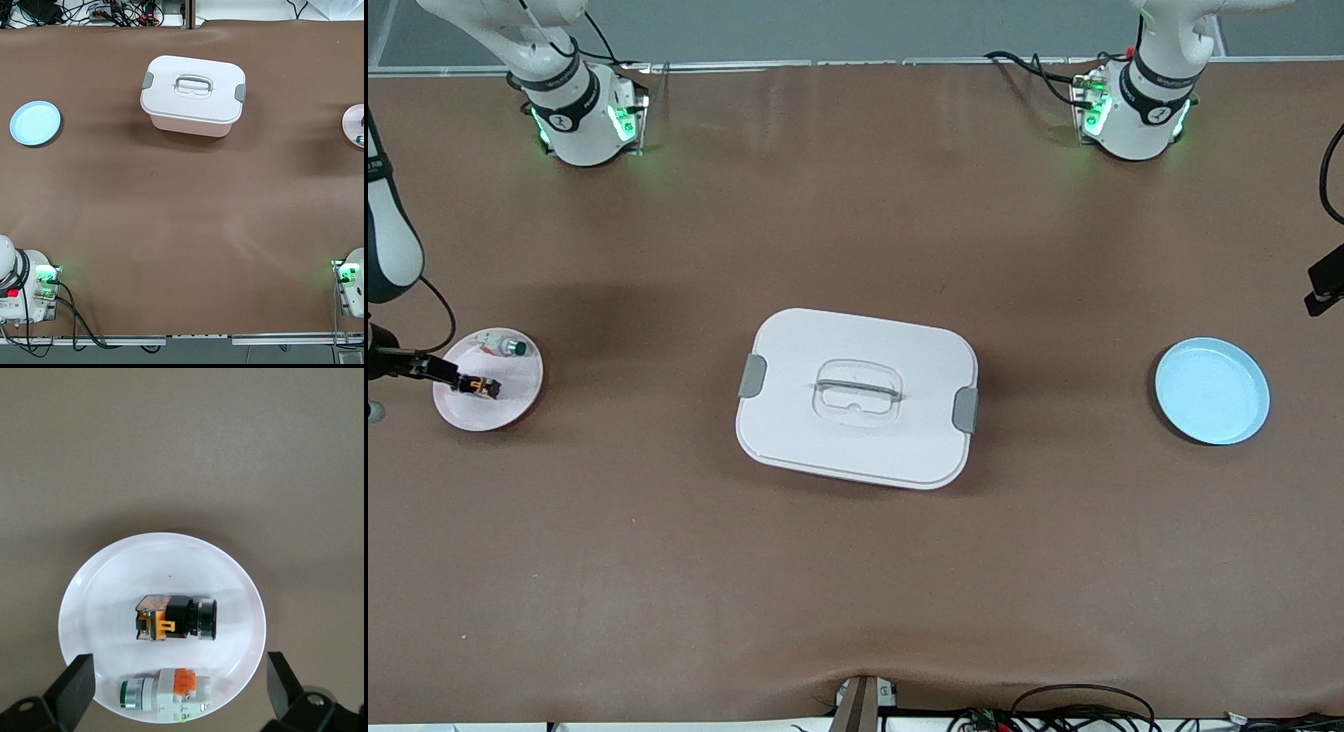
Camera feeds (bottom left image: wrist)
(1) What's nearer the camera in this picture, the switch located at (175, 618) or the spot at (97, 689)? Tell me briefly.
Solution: That's the switch located at (175, 618).
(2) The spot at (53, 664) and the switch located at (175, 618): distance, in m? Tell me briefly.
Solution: Around 0.142 m.
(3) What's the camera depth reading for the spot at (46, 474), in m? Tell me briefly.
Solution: 0.256 m, roughly.
